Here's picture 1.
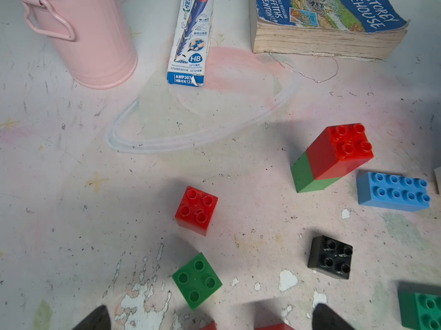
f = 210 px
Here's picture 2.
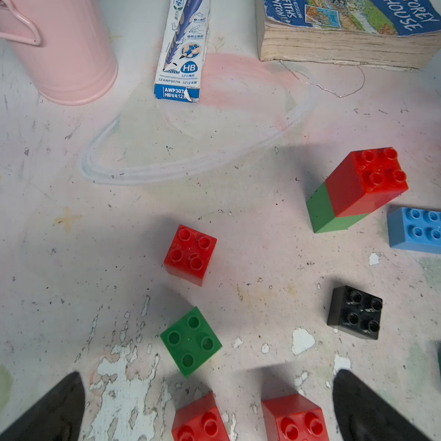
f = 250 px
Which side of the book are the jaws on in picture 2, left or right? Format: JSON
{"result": "left"}
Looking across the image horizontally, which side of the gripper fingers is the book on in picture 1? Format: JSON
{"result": "right"}
